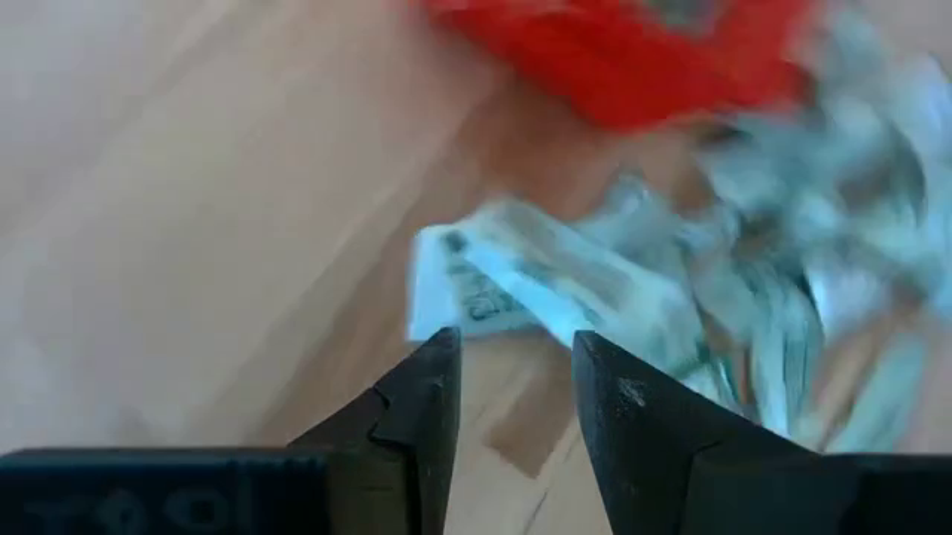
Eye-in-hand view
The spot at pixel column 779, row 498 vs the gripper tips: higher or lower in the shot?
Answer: lower
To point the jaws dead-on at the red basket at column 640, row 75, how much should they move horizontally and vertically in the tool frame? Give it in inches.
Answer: 1.5 right, then 2.4 up
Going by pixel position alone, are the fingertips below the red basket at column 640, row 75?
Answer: yes
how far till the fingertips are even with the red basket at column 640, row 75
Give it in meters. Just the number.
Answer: 0.063
